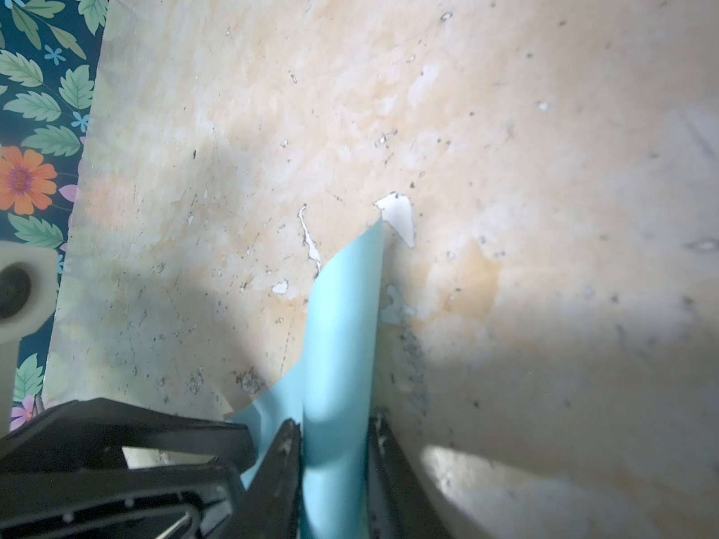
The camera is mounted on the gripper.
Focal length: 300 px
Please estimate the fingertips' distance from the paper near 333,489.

2.0 cm

